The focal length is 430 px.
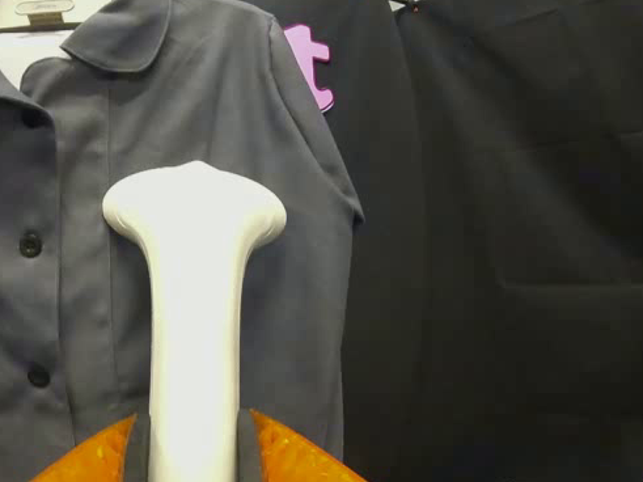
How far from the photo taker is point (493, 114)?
1.141 meters

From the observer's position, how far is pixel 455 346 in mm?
1178

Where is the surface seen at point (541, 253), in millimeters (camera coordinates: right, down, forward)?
(597, 35, 1035)

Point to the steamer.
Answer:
(194, 330)

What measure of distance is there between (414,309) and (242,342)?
1.028 meters

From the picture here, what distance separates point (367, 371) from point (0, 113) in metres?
1.119

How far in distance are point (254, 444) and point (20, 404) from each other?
0.199 metres

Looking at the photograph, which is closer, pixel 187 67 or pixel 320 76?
pixel 187 67

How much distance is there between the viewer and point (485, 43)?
1.142 m

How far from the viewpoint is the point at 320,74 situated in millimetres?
1138

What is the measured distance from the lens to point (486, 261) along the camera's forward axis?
45.06 inches

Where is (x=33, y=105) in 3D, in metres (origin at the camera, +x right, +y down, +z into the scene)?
(-0.179, -0.105, 0.219)

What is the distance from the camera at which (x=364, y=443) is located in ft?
3.790

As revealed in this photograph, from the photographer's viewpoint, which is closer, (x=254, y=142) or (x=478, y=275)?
(x=254, y=142)

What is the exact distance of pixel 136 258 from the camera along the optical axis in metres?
0.260

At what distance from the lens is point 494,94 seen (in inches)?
44.66

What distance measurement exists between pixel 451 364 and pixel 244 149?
3.577 feet

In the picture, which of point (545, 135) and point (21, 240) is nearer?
point (21, 240)
